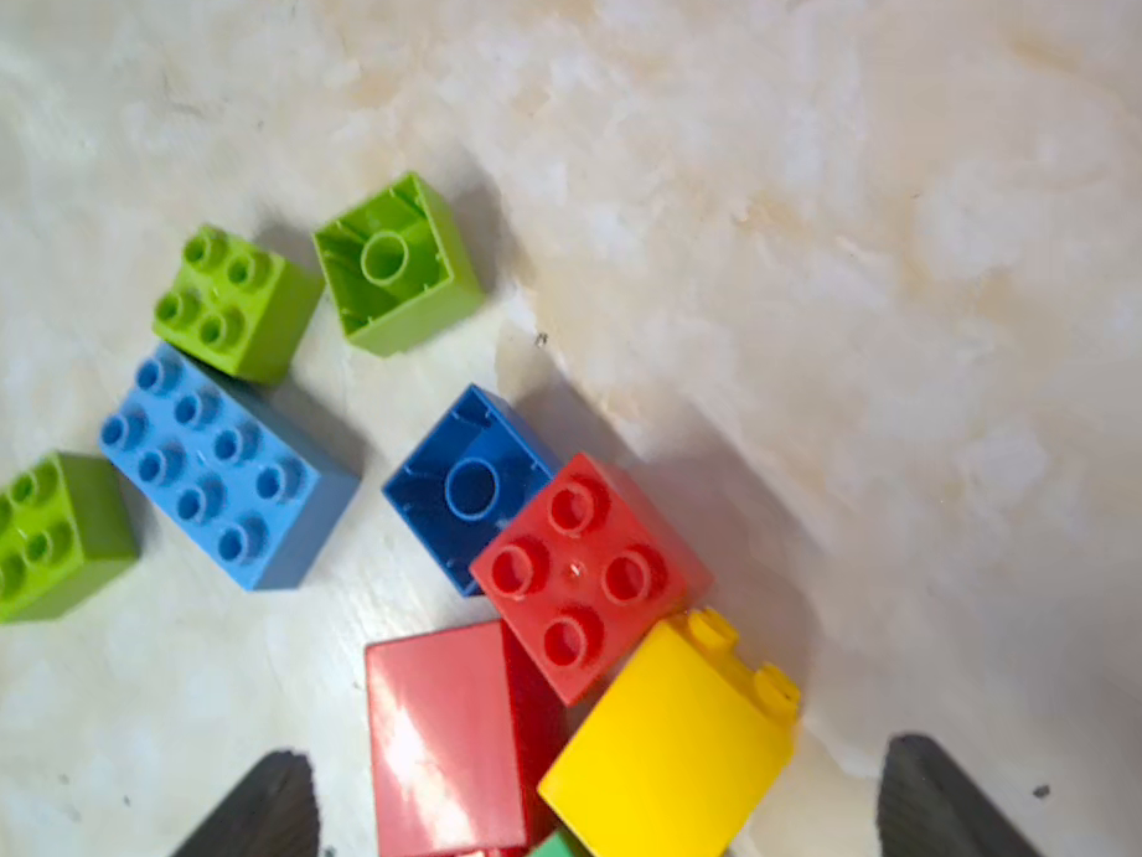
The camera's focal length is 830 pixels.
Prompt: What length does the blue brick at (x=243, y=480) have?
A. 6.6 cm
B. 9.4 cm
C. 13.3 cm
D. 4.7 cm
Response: A. 6.6 cm

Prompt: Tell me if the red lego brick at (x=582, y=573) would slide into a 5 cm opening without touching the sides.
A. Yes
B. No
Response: A. Yes

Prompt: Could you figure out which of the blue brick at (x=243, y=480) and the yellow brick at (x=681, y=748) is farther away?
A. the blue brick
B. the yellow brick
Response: A. the blue brick

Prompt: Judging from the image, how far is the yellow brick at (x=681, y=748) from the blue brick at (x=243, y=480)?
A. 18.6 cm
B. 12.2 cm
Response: B. 12.2 cm

